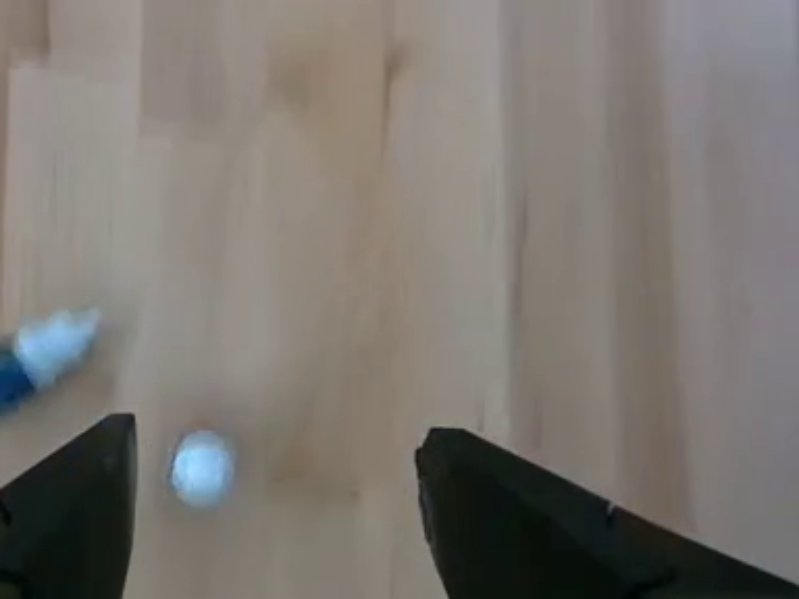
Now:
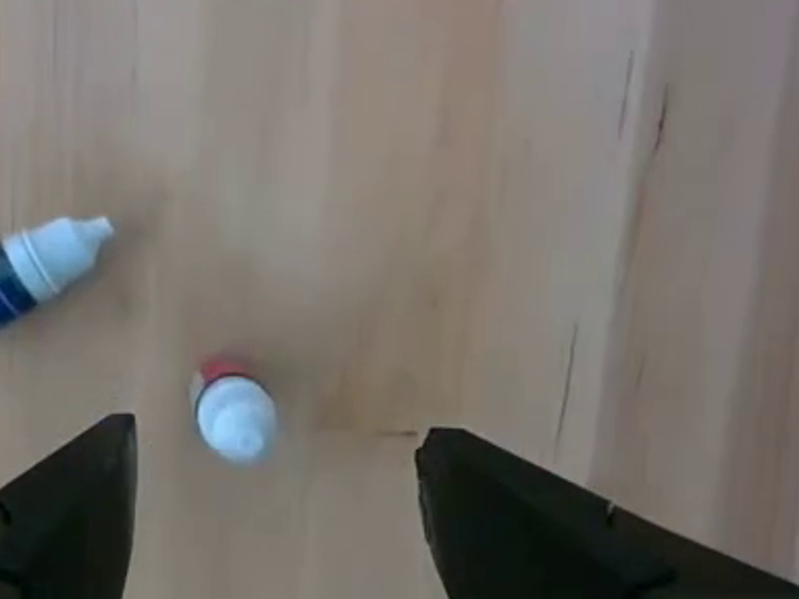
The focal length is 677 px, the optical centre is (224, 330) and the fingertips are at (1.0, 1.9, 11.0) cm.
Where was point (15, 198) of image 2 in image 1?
[22, 309]
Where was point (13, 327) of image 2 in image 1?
[16, 411]
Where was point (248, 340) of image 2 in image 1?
[211, 415]
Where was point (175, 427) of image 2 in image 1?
[154, 490]
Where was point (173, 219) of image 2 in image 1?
[147, 320]
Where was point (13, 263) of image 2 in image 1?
[20, 354]
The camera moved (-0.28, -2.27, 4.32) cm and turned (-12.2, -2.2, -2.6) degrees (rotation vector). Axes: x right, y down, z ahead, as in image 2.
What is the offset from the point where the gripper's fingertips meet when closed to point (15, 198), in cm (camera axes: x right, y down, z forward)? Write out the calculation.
In image 1: (22, 309)
Lens distortion: small
Corrected for the turn = (22, 309) rotated by (12.2, 2.2, 2.6) degrees = (49, 154)
Shift in y = 154 - 198 = -44 px
Pixels from centre = 154 - 330 = -176 px
Depth = (focal length * move down - pixels from centre * move ahead) / shift = (677 * (-2.27) - (-176) * 4.32) / (-44) = (-1536.79 - (-760.32)) / (-44) = -776.47 / (-44) = 17.6 cm
Right of the camera = (x - centre x) * depth / focal length = (15 - 224) * 17.6 / 677 = -5.4 cm
Down from the camera = (y - centre y) * depth / focal length = (198 - 330) * 17.6 / 677 = -3.4 cm
Offset = (right, down, depth) - fingertips = (-5.4, -3.4, 17.6) - (1.0, 1.9, 11.0) = (-6.4, -5.3, 6.6) cm
Would closing now pinch that exact spot? no
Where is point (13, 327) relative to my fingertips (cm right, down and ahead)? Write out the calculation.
In image 1: (16, 411)
Lens distortion: small
Corrected for the turn = (16, 411) rotated by (12.2, 2.2, 2.6) degrees = (44, 257)
Shift in y = 257 - 327 = -70 px
Pixels from centre = 257 - 330 = -73 px
Depth = (focal length * move down - pixels from centre * move ahead) / shift = (677 * (-2.27) - (-73) * 4.32) / (-70) = (-1536.79 - (-315.36)) / (-70) = -1221.43 / (-70) = 17.4 cm
Right of the camera = (x - centre x) * depth / focal length = (13 - 224) * 17.4 / 677 = -5.4 cm
Down from the camera = (y - centre y) * depth / focal length = (327 - 330) * 17.4 / 677 = -0.1 cm
Offset = (right, down, depth) - fingertips = (-5.4, -0.1, 17.4) - (1.0, 1.9, 11.0) = (-6.4, -2.0, 6.4) cm
Would closing now pinch that exact spot? no
